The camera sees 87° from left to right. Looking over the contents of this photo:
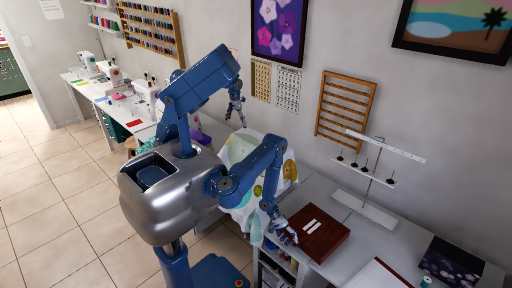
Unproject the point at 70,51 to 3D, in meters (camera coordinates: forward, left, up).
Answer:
(3.663, 2.535, 1.264)

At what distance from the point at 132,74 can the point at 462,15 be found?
3554 mm

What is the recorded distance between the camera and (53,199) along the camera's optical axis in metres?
2.724

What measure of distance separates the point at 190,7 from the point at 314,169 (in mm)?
1620

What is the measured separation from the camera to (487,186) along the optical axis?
1.215m

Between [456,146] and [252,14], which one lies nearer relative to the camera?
[456,146]

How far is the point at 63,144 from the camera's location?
3.565 m

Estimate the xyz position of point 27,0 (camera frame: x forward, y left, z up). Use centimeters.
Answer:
(316.9, 270.2, 169.7)

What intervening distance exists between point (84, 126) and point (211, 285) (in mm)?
3387

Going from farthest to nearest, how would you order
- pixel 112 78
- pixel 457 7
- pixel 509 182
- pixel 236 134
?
pixel 112 78 > pixel 236 134 > pixel 509 182 > pixel 457 7

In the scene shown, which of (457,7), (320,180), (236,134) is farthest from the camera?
(320,180)

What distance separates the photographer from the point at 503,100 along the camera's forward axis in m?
1.057

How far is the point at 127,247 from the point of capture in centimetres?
225.8

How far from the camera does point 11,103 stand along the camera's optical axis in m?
4.635

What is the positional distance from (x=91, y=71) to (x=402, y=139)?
143.46 inches

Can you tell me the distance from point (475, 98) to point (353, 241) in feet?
2.833

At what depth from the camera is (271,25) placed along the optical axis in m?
1.673

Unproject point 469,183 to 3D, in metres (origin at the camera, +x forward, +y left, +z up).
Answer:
(1.262, -1.005, -0.186)

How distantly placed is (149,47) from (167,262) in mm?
2390

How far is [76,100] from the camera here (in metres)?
3.857

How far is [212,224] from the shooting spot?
8.059 feet

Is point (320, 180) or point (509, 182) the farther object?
point (320, 180)

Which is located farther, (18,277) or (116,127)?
(116,127)
